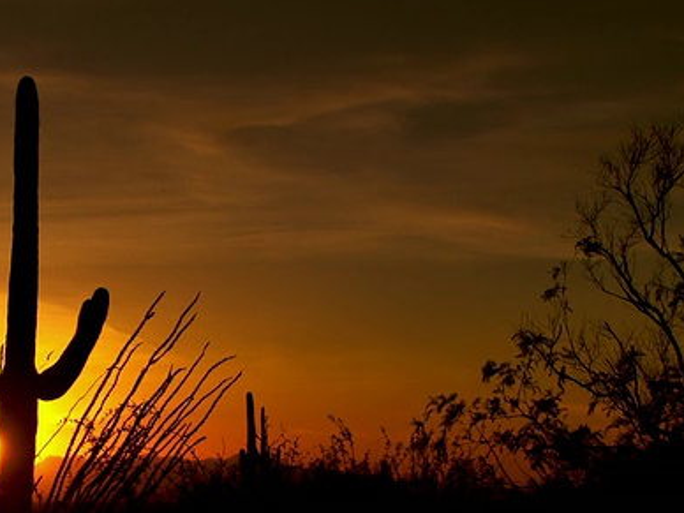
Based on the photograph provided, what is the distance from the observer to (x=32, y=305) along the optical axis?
6.73m

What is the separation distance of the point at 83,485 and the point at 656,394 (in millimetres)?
13301

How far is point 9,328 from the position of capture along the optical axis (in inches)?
262

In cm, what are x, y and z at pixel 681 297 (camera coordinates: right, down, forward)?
(530, 63, 1924)

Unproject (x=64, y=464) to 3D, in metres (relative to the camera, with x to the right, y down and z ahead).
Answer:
(-1.47, 1.10, 6.30)

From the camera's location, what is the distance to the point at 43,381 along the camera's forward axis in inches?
261

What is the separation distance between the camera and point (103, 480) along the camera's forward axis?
20.7 feet

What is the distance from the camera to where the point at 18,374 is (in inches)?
258

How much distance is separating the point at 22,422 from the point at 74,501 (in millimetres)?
549

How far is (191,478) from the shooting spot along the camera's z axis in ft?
37.4

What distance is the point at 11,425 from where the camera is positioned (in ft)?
21.2

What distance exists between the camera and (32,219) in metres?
6.92

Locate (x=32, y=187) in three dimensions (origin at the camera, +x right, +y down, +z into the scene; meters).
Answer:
(-1.82, -0.41, 7.00)

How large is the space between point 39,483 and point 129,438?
0.68 m

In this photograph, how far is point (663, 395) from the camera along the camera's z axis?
1806cm

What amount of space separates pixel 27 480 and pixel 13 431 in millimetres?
304

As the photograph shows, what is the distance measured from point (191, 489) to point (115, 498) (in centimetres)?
518
